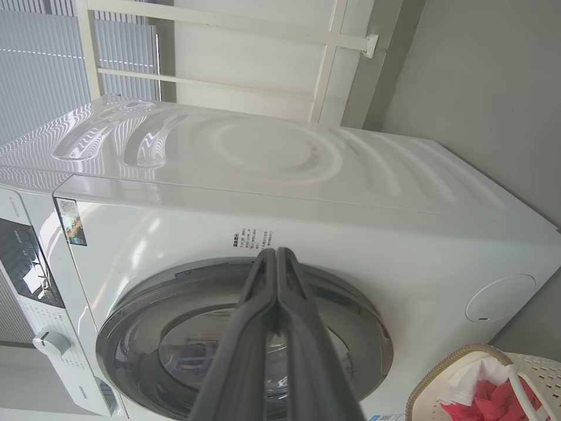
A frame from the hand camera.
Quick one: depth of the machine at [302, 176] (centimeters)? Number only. 45.4
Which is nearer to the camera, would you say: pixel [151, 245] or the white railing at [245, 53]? pixel [151, 245]
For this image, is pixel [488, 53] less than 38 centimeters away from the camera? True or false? False.
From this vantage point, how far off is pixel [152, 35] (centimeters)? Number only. 114.2
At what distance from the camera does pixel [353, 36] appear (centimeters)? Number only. 114.9
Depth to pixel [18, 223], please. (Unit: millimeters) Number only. 338
